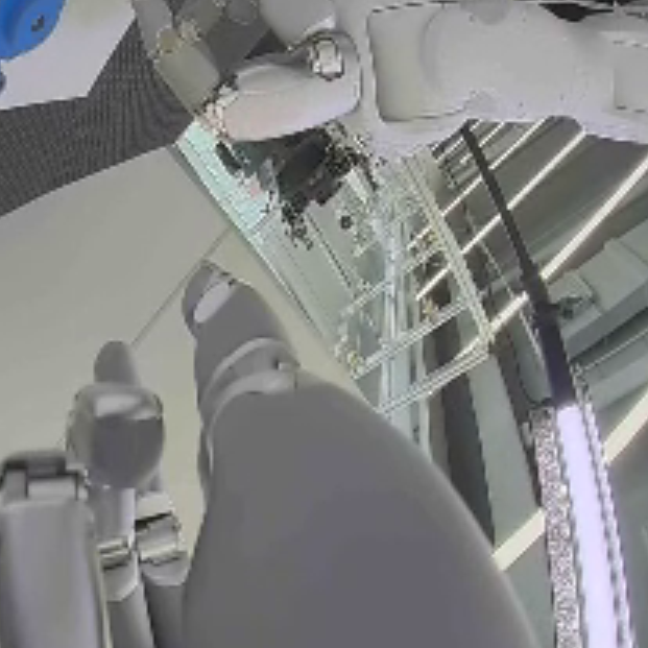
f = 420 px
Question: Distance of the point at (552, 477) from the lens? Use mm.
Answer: Approximately 586 millimetres.

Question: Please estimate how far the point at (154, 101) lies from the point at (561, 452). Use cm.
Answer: Approximately 72.5 centimetres.

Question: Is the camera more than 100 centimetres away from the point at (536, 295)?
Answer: No.

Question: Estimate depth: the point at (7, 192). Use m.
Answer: Approximately 0.353 metres.

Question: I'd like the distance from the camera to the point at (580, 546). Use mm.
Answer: Approximately 517 millimetres.

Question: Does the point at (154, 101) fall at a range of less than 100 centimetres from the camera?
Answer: Yes.

